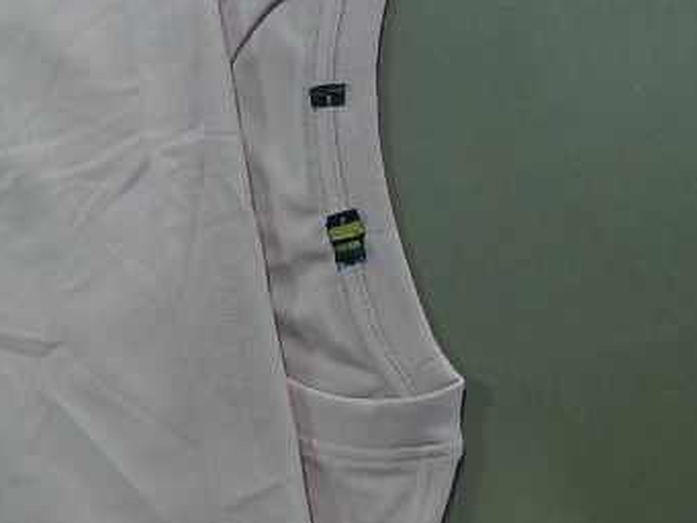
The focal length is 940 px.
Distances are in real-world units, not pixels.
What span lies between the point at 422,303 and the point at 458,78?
0.252ft

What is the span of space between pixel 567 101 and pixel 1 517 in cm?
25.8

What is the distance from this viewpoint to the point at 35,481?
364 millimetres

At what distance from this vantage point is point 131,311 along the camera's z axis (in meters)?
0.357

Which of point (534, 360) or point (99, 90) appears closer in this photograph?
point (534, 360)

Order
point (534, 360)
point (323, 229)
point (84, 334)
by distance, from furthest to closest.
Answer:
1. point (84, 334)
2. point (323, 229)
3. point (534, 360)

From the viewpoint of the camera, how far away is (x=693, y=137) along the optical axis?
28.7 centimetres

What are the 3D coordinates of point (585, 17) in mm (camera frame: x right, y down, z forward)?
(77, -80, 305)

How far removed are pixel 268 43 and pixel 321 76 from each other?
26 mm

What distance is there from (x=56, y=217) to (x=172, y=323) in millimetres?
66

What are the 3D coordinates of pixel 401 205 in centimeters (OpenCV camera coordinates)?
(1.8, -1.9, 32.2)

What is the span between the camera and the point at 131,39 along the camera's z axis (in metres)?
0.370

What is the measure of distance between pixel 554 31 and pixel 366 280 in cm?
10.4

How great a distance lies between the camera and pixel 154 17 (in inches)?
14.45

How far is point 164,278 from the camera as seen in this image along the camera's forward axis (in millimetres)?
352

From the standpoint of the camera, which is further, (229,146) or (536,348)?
(229,146)

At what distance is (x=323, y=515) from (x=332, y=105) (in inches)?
5.59

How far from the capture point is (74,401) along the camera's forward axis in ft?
1.186

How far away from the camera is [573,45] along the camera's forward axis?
30.6 cm

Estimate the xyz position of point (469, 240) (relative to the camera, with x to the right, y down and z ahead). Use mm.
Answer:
(40, -7, 311)

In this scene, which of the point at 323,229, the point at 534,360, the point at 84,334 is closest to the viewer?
the point at 534,360

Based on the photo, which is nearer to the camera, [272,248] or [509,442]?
[509,442]

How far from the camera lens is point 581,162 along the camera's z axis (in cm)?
30.0
